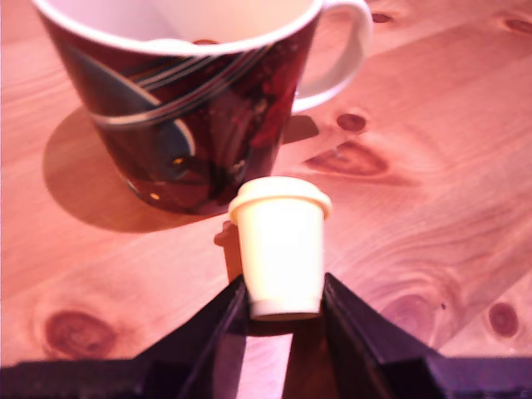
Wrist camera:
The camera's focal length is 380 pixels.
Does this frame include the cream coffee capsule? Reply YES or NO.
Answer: YES
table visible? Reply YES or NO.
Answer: YES
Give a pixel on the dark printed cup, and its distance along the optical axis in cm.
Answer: (191, 125), 10 centimetres
